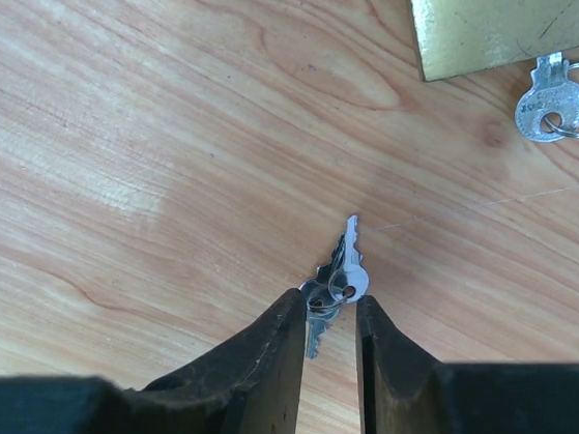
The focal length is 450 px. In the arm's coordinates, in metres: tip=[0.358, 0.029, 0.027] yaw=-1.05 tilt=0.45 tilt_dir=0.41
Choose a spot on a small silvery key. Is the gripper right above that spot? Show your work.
Small silvery key: pixel (337, 287)
Where the gripper would land: (328, 286)
Offset right in the image ≈ 0.003 m
Offset up in the image ≈ -0.001 m
Image right, in the arm's axes = (cos(yaw), sin(yaw)) = (cos(-1.05), sin(-1.05)) = (0.498, -0.867)
Image up, in the arm's axes = (-sin(yaw), cos(yaw)) = (0.867, 0.498)
Move = offset right · image right + offset up · image up = 0.003 · (0.498, -0.867) + (-0.001) · (0.867, 0.498) = (0.001, -0.003) m
Goal = tip + move = (0.358, 0.029) + (0.001, -0.003) = (0.359, 0.026) m
Length of the move = √(0.001² + (-0.003)²) = 0.003 m
Lined up (within 0.02 m)? 0.003 < 0.02, so yes
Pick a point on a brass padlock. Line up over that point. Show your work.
Brass padlock: pixel (478, 35)
Where the gripper would land: (328, 286)
Offset right in the image ≈ 0.040 m
Offset up in the image ≈ 0.080 m
Image right, in the arm's axes = (cos(yaw), sin(yaw)) = (cos(-1.05), sin(-1.05)) = (0.498, -0.867)
Image up, in the arm's axes = (-sin(yaw), cos(yaw)) = (0.867, 0.498)
Move = offset right · image right + offset up · image up = 0.040 · (0.498, -0.867) + 0.080 · (0.867, 0.498) = (0.089, 0.005) m
Goal = tip + move = (0.358, 0.029) + (0.089, 0.005) = (0.447, 0.034) m
Length of the move = √(0.089² + 0.005²) = 0.089 m
Lined up before moving (within 0.02 m)? 0.089 ≥ 0.02, so no
